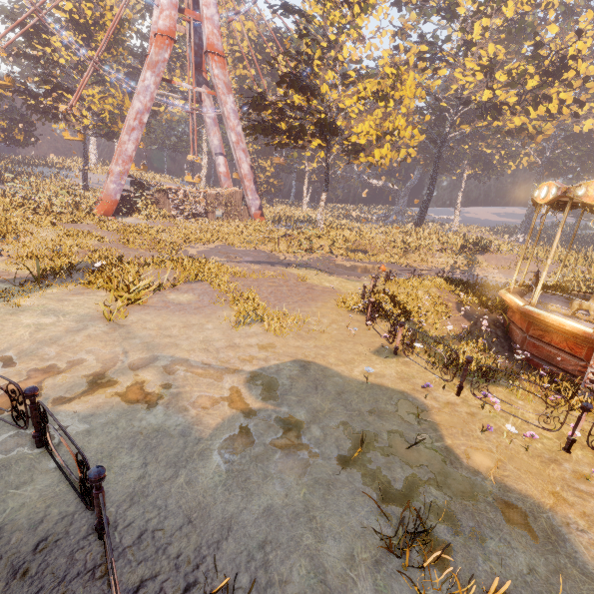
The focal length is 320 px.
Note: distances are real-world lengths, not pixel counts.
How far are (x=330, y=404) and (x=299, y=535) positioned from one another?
2.72m

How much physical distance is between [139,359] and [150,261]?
372 inches

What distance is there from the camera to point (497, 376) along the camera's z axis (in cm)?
864

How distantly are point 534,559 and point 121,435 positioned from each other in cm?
589

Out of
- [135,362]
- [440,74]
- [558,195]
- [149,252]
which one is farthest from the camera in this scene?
[440,74]

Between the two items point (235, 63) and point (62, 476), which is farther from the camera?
point (235, 63)

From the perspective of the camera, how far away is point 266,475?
4.56 metres

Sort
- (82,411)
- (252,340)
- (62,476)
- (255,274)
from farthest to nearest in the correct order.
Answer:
(255,274), (252,340), (82,411), (62,476)

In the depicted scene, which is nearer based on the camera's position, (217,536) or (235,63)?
(217,536)

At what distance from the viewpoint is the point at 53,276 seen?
452 inches

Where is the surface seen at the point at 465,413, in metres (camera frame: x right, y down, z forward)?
(3.49, 2.42, 6.49)

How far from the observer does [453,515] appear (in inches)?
168

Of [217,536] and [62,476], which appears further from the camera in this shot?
[62,476]

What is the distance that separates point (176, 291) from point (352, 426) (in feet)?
27.4

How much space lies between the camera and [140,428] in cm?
520

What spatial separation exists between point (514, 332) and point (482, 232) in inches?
2239

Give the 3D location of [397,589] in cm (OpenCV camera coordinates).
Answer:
(108, 313, 332)

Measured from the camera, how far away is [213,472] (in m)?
4.54

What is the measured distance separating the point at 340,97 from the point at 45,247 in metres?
20.6

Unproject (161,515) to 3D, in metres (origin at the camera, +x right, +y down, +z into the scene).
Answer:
(-1.65, 2.67, 3.86)

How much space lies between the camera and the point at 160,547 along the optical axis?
11.5 feet

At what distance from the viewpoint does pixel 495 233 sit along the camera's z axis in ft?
187

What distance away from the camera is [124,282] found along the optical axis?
1051cm
